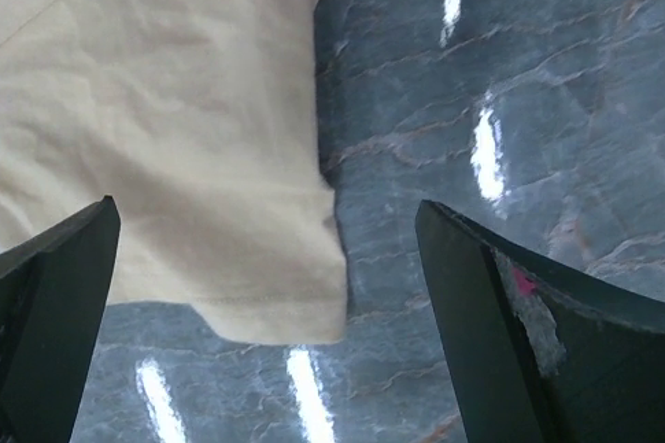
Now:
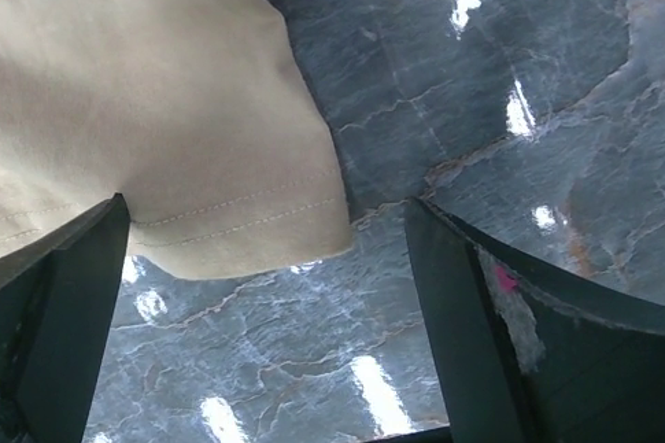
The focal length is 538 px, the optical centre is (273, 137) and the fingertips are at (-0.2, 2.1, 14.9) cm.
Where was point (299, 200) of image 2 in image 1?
[317, 303]
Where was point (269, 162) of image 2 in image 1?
[301, 274]
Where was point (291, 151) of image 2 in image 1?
[317, 270]
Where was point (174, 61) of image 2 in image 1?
[252, 194]
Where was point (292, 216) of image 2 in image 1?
[310, 313]
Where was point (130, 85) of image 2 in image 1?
[218, 203]
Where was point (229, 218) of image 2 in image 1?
[268, 308]
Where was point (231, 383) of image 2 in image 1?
[239, 402]
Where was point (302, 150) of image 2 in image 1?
[325, 270]
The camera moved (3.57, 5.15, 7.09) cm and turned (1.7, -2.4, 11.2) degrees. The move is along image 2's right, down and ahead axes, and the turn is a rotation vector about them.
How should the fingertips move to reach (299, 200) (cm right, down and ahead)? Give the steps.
Same point in image 1: (317, 303)
Lens distortion: small
With the camera's turn undone = (317, 303) rotated by (-1.7, 2.4, -11.2) degrees = (374, 307)
Parallax in y = 307 - 200 = 107 px
Pixels from centre = 307 - 137 = 170 px
Depth = (focal length × move down - pixels from centre × move ahead) / parallax = (538 × 5.15 - 170 × 7.09) / 107 = (2770.7 - 1205.3) / 107 = 1565.4 / 107 = 14.6 cm
Right of the camera = (x - centre x) × depth / focal length = (299 - 273) × 14.6 / 538 = 0.7 cm
Down from the camera = (y - centre y) × depth / focal length = (200 - 137) × 14.6 / 538 = 1.7 cm
Offset = (right, down, depth) - fingertips = (0.7, 1.7, 14.6) - (-0.2, 2.1, 14.9) = (0.9, -0.4, -0.3) cm
If I closed now, would that point be between the fingertips? yes
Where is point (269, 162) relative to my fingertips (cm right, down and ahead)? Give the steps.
Same point in image 1: (301, 274)
Lens distortion: small
With the camera's turn undone = (301, 274) rotated by (-1.7, 2.4, -11.2) degrees = (352, 281)
Parallax in y = 281 - 162 = 119 px
Pixels from centre = 281 - 137 = 144 px
Depth = (focal length × move down - pixels from centre × move ahead) / parallax = (538 × 5.15 - 144 × 7.09) / 119 = (2770.7 - 1020.96) / 119 = 1749.74 / 119 = 14.7 cm
Right of the camera = (x - centre x) × depth / focal length = (269 - 273) × 14.7 / 538 = -0.1 cm
Down from the camera = (y - centre y) × depth / focal length = (162 - 137) × 14.7 / 538 = 0.7 cm
Offset = (right, down, depth) - fingertips = (-0.1, 0.7, 14.7) - (-0.2, 2.1, 14.9) = (0.1, -1.4, -0.2) cm
If I closed now, would that point be between the fingertips? maybe
